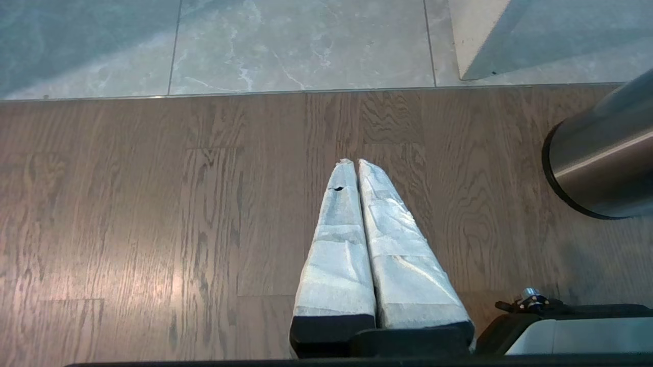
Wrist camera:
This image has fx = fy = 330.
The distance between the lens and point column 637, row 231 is 65cm.
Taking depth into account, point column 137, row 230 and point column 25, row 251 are 22cm apart.
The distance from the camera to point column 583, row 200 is 62cm.
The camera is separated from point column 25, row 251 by 65cm.
